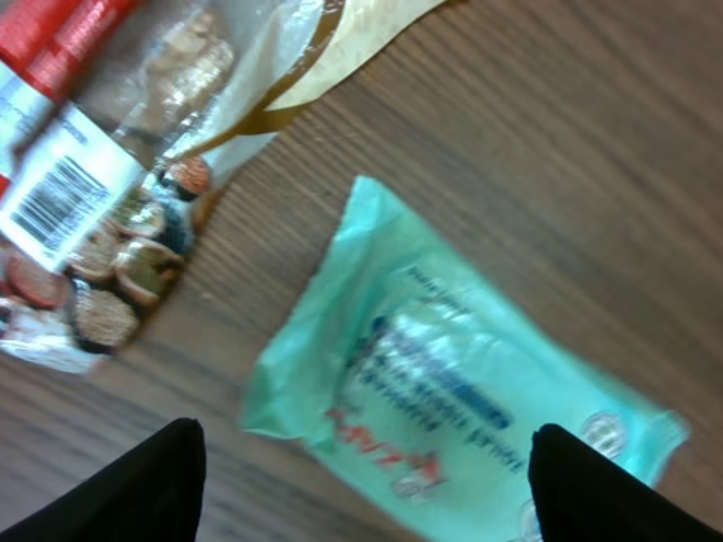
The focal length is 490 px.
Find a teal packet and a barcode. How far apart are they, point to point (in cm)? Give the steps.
Teal packet: pixel (411, 375), depth ≈ 14.9 cm
Barcode: pixel (64, 200), depth ≈ 13.1 cm
Gap across the image ≈ 10.8 cm
Depth gap = 14.9 - 13.1 = 1.8 cm
Straight-line distance = √(gap across the image² + depth gap²) = √(10.8² + 1.8²) = 10.9 cm
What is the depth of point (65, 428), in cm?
15.6
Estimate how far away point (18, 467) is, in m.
0.155
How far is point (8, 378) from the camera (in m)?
0.156
